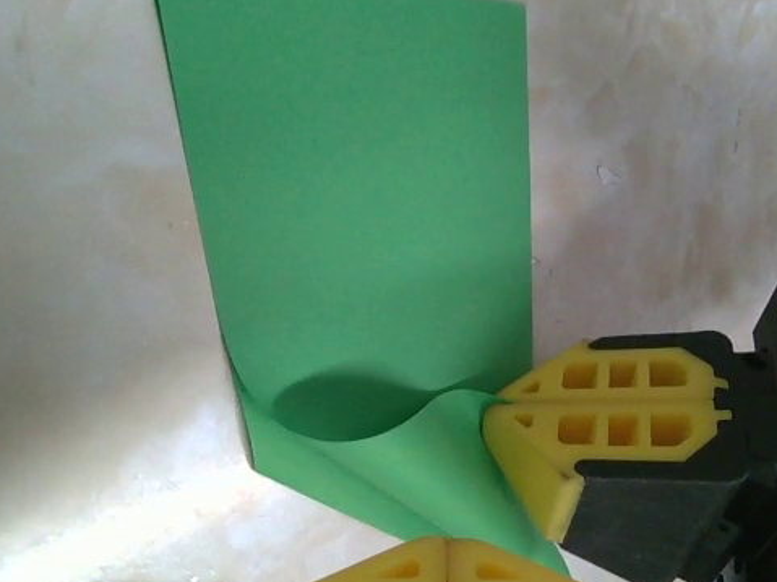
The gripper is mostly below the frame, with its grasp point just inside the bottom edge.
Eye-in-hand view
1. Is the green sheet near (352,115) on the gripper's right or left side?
left
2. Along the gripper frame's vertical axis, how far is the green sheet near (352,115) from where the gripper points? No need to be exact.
5cm up
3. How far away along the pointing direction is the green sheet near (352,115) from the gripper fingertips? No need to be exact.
8cm
